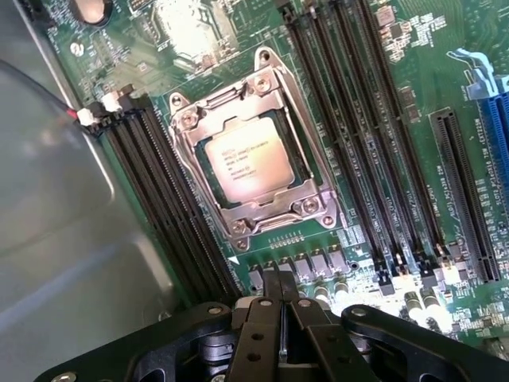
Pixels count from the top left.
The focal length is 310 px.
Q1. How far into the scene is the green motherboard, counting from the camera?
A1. 6 in

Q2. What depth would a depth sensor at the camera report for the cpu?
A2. 7 in

